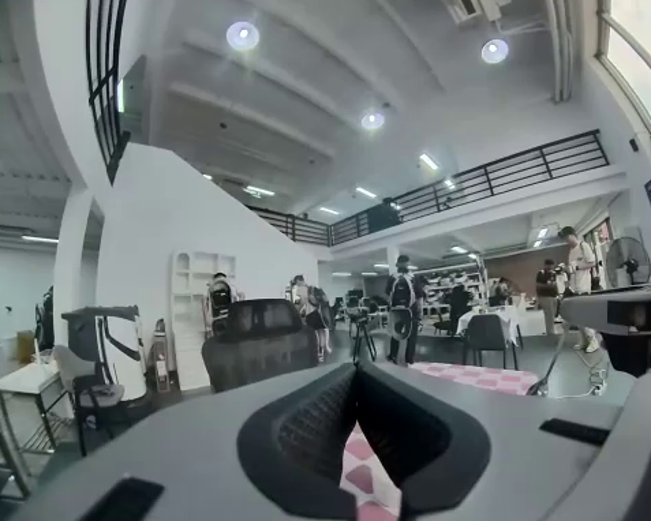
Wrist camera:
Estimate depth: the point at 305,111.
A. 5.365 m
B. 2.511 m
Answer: A. 5.365 m
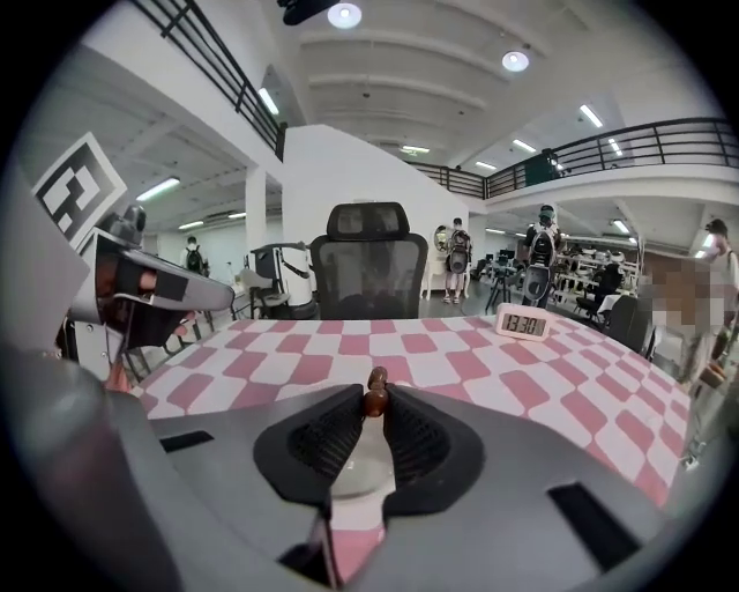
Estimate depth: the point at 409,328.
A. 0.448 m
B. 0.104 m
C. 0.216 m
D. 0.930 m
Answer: A. 0.448 m
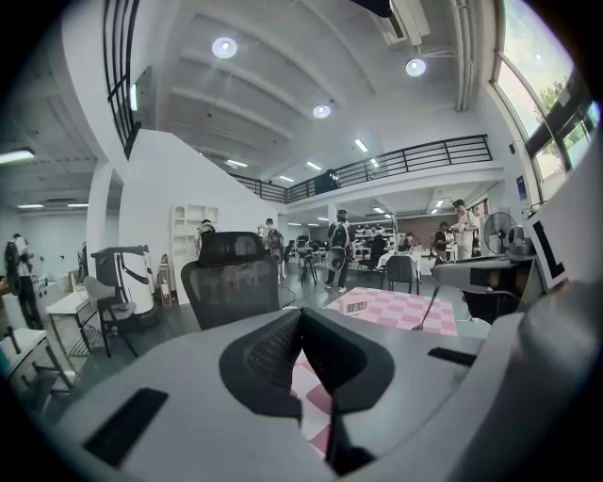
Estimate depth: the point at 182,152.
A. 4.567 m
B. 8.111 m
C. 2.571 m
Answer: C. 2.571 m
